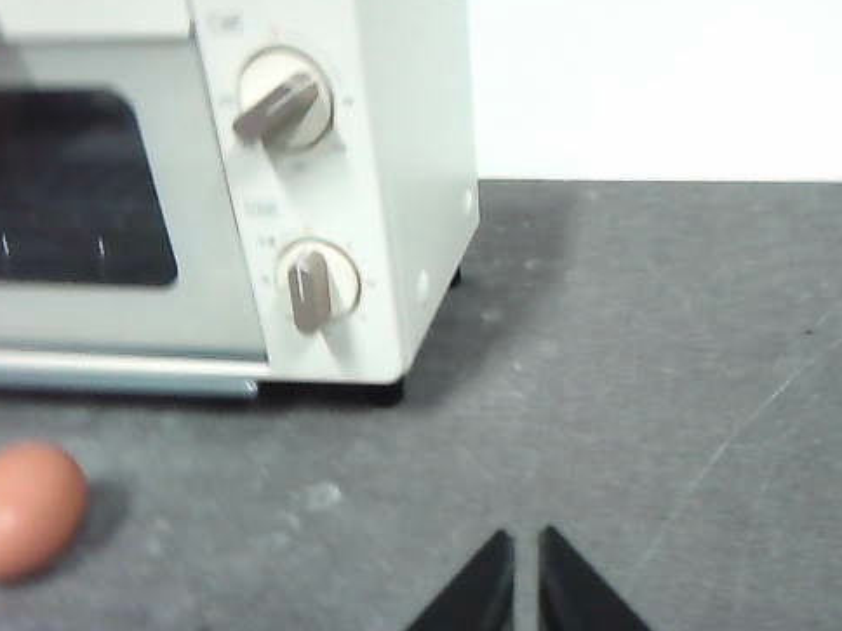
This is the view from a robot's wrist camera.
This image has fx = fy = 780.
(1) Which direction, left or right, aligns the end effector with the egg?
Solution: left
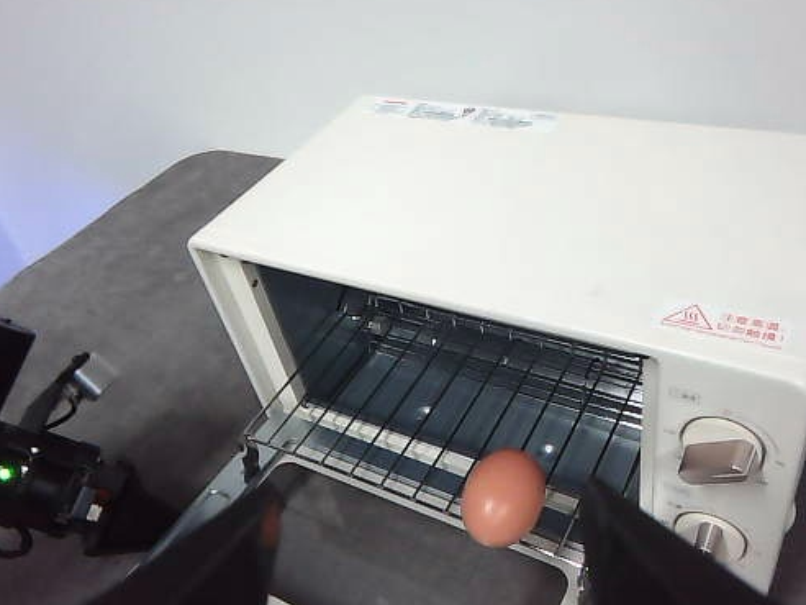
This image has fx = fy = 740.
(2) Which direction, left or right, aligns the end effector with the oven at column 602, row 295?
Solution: right
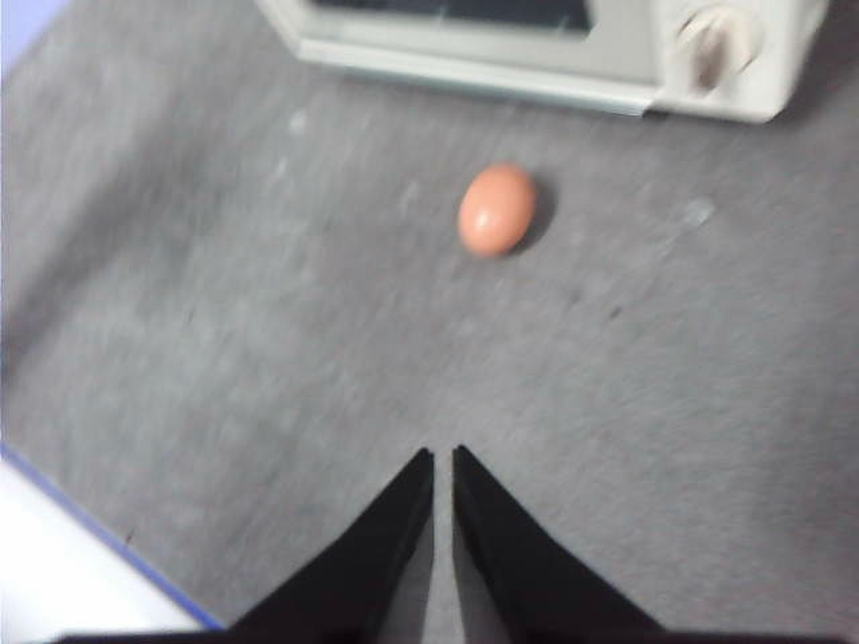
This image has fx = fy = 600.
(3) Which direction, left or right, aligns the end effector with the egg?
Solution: right
